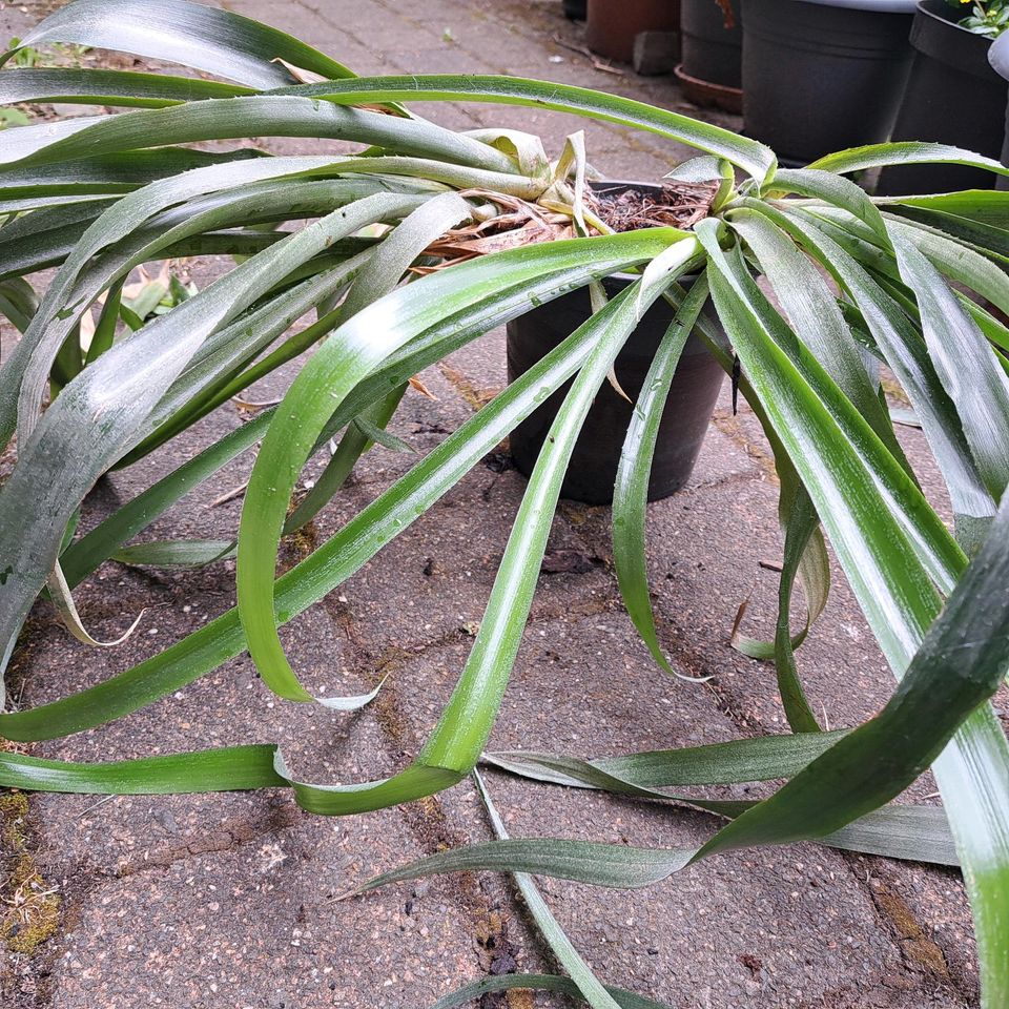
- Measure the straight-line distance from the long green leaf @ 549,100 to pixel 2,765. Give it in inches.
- Best guess: 22.4in.
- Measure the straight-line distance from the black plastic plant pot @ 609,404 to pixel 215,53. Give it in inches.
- Best guess: 14.9in.
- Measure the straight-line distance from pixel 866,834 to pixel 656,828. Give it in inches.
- Best guess: 5.1in.
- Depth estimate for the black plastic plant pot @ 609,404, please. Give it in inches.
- I'd say 42.1in.
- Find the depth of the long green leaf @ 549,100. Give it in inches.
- About 38.9in from the camera.
